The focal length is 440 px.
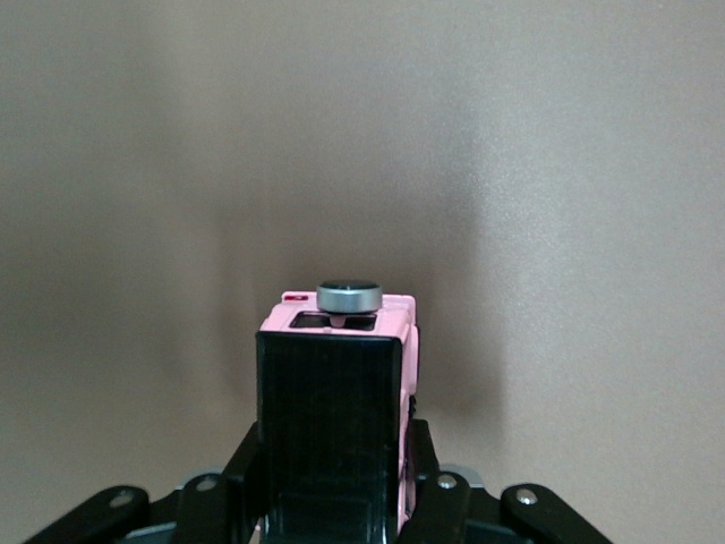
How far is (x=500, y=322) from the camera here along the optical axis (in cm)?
16.4

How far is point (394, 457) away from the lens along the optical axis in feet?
0.396

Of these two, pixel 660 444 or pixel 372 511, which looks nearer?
pixel 372 511

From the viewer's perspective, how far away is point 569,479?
16.8cm

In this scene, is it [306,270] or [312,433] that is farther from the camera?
[306,270]

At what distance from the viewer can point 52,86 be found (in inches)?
6.90

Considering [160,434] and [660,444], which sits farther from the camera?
[160,434]

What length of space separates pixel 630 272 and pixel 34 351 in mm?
245

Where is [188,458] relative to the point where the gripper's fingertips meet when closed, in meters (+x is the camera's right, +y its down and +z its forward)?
(-0.066, 0.016, 0.024)

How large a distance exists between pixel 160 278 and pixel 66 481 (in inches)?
4.21

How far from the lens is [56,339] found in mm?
189

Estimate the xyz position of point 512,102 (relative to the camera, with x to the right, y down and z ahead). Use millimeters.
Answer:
(52, -62, 155)

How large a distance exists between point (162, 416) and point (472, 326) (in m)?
0.136

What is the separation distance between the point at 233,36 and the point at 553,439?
0.640 feet

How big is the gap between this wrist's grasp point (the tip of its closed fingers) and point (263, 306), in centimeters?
6.0

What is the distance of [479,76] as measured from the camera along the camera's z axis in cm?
15.5

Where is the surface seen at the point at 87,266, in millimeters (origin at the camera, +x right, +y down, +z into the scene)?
(-117, -4, 183)

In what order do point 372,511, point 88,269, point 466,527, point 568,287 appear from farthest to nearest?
point 88,269, point 568,287, point 372,511, point 466,527

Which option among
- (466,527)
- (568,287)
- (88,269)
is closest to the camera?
(466,527)

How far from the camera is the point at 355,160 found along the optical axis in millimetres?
164

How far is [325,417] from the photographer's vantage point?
0.396 ft

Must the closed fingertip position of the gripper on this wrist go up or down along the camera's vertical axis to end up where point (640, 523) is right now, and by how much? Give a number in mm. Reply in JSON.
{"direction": "down", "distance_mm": 32}

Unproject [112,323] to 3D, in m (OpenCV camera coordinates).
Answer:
(-0.107, 0.020, 0.185)

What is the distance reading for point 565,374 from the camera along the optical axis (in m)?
0.164

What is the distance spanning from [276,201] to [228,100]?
0.043 metres

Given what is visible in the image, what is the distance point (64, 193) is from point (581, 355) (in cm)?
21.6

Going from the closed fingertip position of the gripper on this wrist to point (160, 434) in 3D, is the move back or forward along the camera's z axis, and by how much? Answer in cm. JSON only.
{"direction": "forward", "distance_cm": 2.4}
